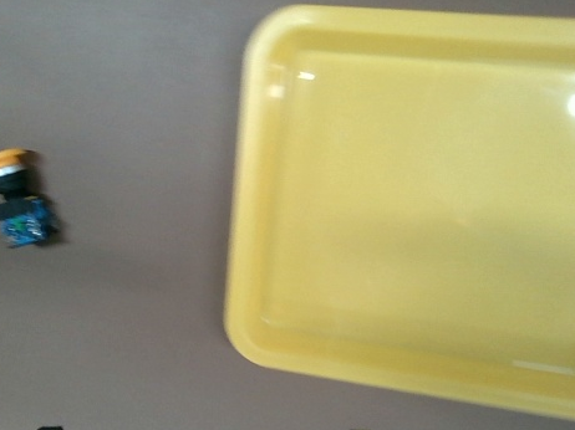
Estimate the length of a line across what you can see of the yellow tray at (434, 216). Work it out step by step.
True span ≈ 26.8 cm
Opposite edges: (430, 392), (449, 14)
Span in the image = sqrt((449 - 430)^2 + (392 - 14)^2) = 378 px
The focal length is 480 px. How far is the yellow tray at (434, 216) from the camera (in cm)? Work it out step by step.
Distance = focal length * true span / span in the image = 480 * 26.8 / 378 = 34.0 cm
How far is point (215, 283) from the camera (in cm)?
40.7
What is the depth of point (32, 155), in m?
0.408
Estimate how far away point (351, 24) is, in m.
0.314
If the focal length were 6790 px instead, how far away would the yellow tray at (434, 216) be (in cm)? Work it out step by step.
Distance = focal length * true span / span in the image = 6790 * 26.8 / 378 = 481.4 cm
